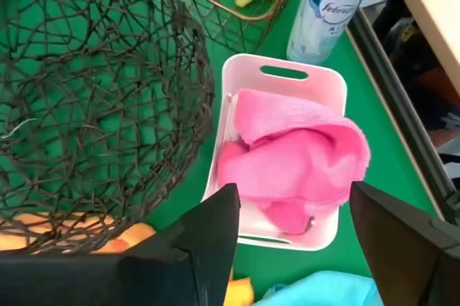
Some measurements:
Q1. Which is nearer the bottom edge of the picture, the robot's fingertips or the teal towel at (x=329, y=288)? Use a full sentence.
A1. The teal towel at (x=329, y=288) is nearer the bottom of the picture than the robot's fingertips.

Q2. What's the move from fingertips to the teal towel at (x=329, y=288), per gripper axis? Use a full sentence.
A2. Expressed in the hand's own frame, the displacement to the teal towel at (x=329, y=288) is 6.4 centimeters to the right, 21.1 centimeters down and 15.4 centimeters forward.

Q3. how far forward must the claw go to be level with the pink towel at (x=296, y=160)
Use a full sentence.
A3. In the pointing direction, the distance still to close between the jaws and the pink towel at (x=296, y=160) is 17.8 centimeters.

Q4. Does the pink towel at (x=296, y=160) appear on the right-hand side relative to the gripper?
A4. Yes

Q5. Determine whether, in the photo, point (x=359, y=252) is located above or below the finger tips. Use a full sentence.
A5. Point (x=359, y=252) appears below the finger tips in the photo.

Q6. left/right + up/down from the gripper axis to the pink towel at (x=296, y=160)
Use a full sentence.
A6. The sideways and vertical offset from the gripper's axis to the pink towel at (x=296, y=160) is 2.1 centimeters to the right and 5.5 centimeters down.

